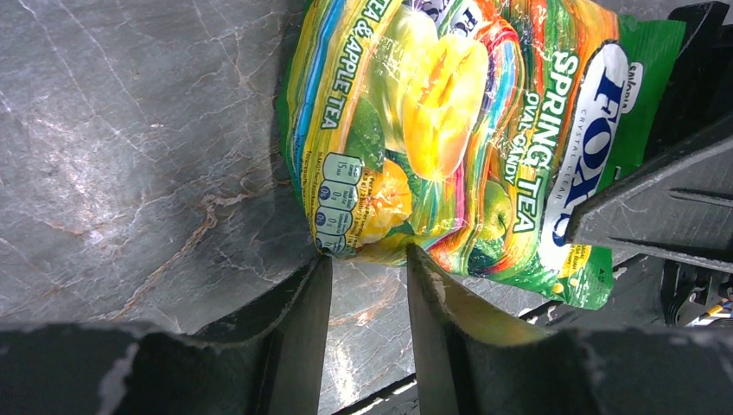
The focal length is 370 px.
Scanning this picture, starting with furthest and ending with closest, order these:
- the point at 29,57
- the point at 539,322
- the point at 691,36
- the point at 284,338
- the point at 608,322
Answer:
1. the point at 608,322
2. the point at 539,322
3. the point at 691,36
4. the point at 29,57
5. the point at 284,338

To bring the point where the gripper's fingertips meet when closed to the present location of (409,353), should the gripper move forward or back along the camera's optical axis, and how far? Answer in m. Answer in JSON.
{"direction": "forward", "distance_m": 0.037}

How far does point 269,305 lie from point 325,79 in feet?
0.24

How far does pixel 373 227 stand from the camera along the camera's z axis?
0.13 m

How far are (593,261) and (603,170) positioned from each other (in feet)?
0.13

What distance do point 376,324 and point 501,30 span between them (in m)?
0.13

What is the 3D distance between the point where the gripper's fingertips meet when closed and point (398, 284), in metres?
0.03

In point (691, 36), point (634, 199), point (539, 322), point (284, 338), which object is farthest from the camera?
point (539, 322)

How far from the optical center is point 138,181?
117mm

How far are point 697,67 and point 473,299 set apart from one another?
163 mm

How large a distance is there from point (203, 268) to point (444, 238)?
88 mm

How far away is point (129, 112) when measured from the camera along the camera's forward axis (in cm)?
11.2

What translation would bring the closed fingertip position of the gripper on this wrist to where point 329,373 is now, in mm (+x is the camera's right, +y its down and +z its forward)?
(-17, 55, 17)

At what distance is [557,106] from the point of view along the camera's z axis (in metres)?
0.14

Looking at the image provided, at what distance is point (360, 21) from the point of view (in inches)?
4.57

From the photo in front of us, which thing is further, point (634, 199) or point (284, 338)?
point (634, 199)

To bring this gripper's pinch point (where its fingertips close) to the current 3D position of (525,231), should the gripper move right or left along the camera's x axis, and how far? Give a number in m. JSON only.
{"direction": "right", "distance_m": 0.063}

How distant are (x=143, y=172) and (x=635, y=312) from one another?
33.4 centimetres

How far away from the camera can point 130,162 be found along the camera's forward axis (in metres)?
0.12

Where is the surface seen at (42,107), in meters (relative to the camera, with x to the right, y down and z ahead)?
(-0.091, -0.028, 0.102)

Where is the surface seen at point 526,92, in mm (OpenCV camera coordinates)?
(58, -44, 141)

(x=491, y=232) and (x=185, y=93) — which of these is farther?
(x=491, y=232)

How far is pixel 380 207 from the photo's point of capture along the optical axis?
0.13 metres

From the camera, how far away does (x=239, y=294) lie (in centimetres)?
14.0

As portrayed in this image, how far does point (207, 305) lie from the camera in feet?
0.44

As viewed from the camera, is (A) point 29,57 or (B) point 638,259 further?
(B) point 638,259

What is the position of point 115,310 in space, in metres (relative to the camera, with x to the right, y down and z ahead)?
(-0.084, 0.033, 0.121)
